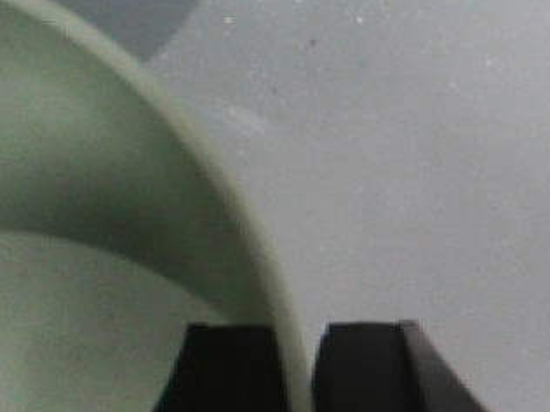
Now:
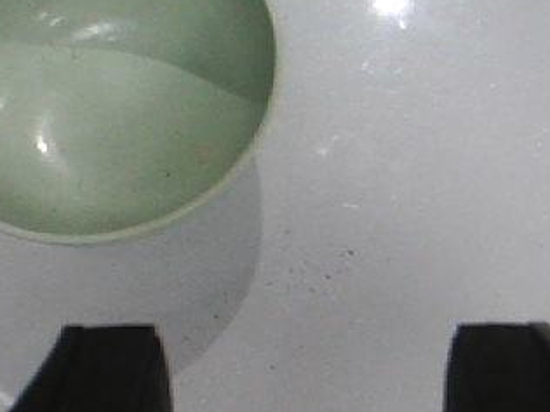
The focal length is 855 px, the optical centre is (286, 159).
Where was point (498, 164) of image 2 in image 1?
out of view
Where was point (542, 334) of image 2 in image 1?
on the gripper
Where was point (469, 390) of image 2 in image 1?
on the gripper
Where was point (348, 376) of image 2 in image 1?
out of view
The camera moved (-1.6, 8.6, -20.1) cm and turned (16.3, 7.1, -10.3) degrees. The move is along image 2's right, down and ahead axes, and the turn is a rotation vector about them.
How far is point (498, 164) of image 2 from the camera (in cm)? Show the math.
Match in image 1: out of view, so can't triangulate
Estimated depth ≈ 35.1 cm
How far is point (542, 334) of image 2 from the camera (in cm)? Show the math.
Match in image 1: it moves with the camera, so can't triangulate
Estimated depth ≈ 10.6 cm
